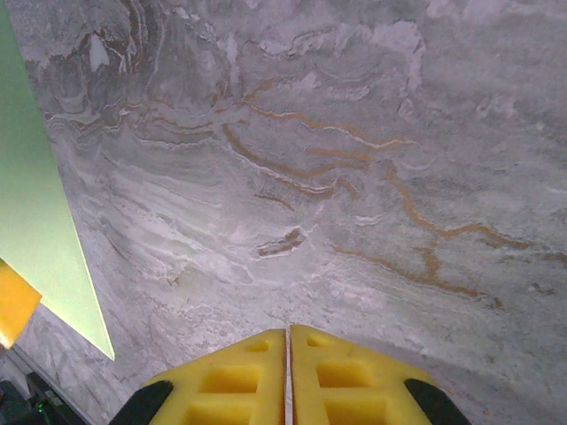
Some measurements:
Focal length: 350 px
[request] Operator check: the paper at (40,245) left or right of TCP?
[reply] left
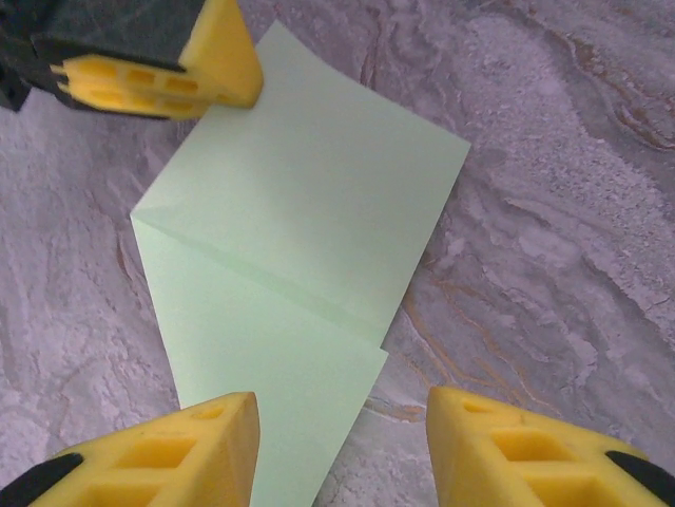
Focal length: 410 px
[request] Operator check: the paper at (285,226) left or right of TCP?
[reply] left
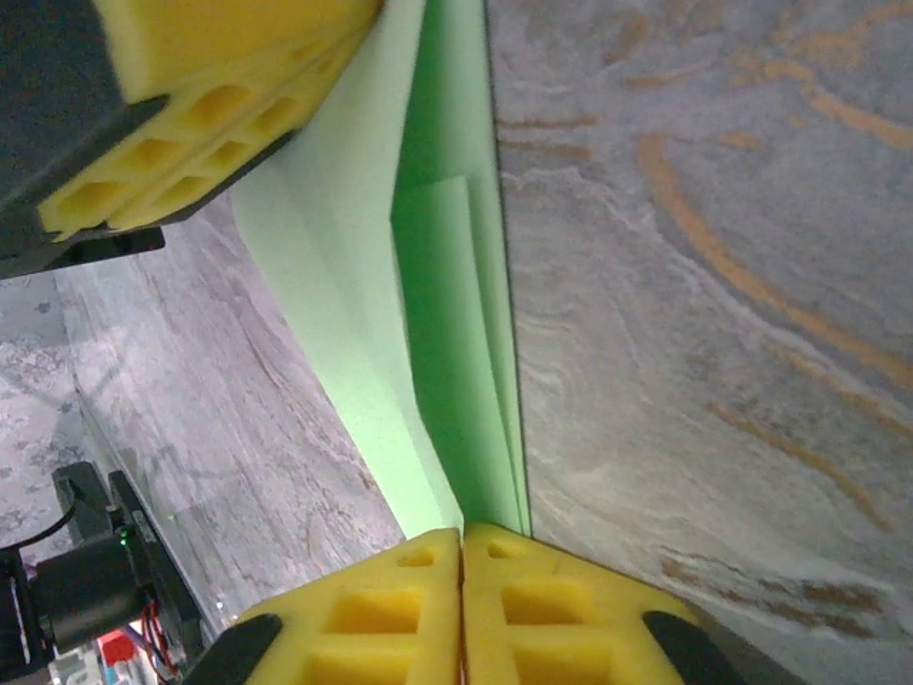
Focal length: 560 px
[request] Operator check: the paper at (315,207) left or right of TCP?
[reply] left
